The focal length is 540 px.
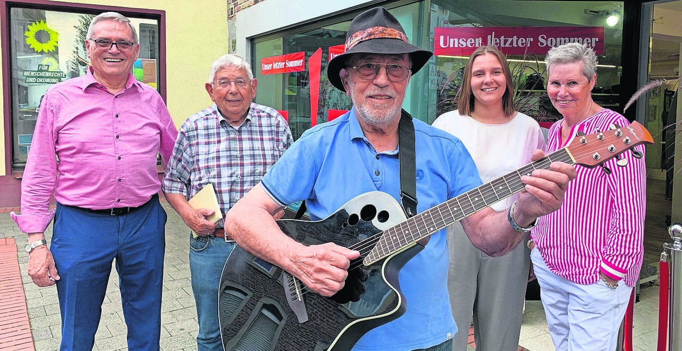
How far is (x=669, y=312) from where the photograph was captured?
2574 millimetres

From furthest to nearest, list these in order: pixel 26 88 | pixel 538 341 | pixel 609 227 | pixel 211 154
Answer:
pixel 26 88
pixel 538 341
pixel 211 154
pixel 609 227

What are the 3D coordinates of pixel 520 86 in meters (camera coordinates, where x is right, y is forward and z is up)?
(1.45, 4.32, 0.71)

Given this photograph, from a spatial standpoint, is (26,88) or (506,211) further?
(26,88)

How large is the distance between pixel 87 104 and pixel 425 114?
9.56 ft

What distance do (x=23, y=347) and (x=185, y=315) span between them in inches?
48.0

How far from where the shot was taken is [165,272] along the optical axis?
583 cm

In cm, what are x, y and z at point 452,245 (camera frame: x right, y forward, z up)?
(63, 303, -40)

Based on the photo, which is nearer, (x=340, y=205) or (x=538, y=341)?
(x=340, y=205)

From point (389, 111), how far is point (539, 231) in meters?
1.31

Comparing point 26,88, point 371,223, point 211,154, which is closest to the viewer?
point 371,223

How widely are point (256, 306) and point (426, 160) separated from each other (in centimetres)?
85

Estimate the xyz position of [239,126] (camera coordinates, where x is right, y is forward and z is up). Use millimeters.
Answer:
(-616, 3240, 298)

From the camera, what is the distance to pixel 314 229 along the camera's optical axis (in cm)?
196

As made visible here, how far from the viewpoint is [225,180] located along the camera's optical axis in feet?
10.2

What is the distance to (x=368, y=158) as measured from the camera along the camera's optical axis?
77.8 inches

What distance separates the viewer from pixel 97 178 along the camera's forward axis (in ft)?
9.42

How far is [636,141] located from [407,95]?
11.5ft

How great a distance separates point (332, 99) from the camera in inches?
241

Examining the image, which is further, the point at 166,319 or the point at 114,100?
the point at 166,319

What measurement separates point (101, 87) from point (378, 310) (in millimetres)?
2084

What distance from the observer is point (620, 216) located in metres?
2.46

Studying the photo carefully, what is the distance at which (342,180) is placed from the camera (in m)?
1.95
